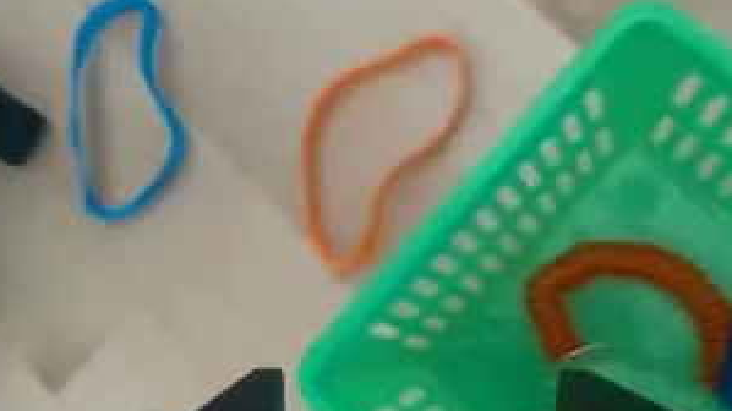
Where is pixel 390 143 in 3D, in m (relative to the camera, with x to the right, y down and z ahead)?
(0.007, -0.018, 0.234)

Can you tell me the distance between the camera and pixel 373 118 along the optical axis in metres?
0.237

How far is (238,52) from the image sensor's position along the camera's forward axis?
9.87 inches

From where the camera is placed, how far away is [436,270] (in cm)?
18.2

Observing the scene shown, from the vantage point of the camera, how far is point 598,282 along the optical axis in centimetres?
21.0

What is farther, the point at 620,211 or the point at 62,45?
the point at 62,45

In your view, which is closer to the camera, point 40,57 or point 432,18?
point 432,18

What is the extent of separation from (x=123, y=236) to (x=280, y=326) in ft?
0.198

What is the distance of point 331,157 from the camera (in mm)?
238

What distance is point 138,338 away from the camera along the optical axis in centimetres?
24.4

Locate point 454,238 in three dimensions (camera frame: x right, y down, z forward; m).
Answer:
(0.019, 0.008, 0.177)

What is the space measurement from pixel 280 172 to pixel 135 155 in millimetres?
50

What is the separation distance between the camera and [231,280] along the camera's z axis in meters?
0.240

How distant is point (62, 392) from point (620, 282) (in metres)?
0.173

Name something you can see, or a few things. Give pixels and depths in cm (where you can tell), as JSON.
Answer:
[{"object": "orange coil", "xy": [630, 304], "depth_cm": 20.8}, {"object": "green mesh basket", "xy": [483, 363]}]

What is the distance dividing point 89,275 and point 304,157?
0.263 feet

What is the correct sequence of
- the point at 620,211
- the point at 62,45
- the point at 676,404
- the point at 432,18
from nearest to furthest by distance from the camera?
the point at 676,404 < the point at 620,211 < the point at 432,18 < the point at 62,45

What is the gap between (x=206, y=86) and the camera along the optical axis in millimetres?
252
